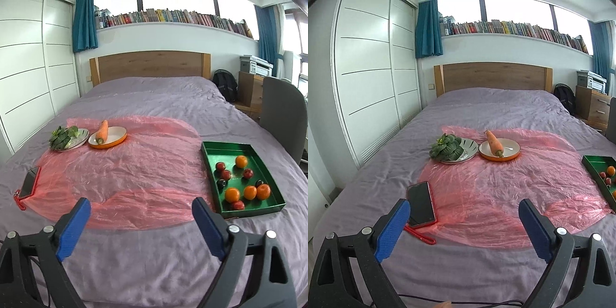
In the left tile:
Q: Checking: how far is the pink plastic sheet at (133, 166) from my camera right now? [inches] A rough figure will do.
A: 17 in
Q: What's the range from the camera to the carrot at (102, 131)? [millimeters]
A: 563 mm
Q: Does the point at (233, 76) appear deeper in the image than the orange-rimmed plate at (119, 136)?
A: yes
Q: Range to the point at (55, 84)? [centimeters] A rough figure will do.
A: 124 cm
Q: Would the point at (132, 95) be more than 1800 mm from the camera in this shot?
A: no
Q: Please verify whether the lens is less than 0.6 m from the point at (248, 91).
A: no
